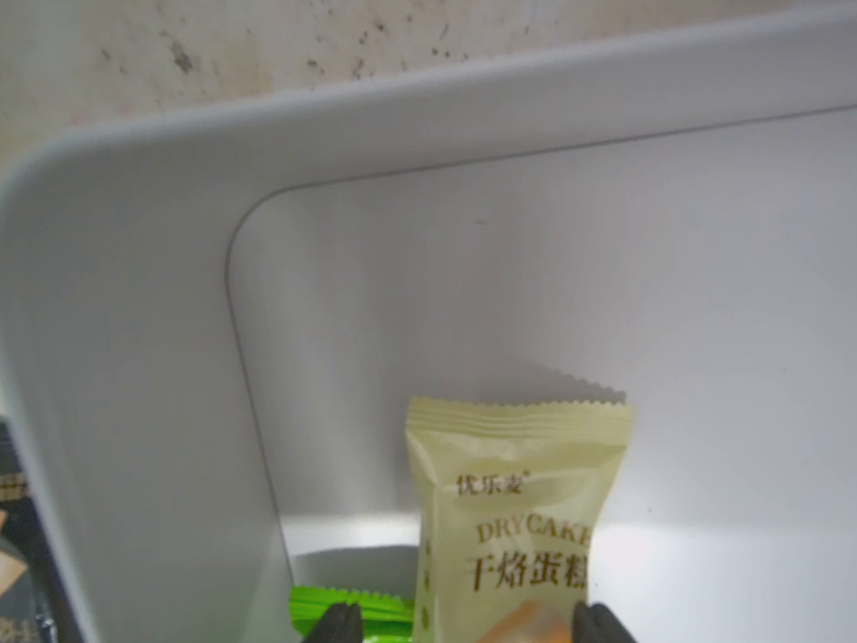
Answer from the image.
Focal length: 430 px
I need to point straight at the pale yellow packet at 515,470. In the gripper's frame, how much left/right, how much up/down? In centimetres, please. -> right by 1.5 / up by 2.2
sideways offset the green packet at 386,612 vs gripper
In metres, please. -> left by 0.016
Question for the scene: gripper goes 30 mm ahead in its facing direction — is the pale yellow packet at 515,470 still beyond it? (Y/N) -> N
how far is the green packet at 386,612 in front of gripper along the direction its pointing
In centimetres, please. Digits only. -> 1.0
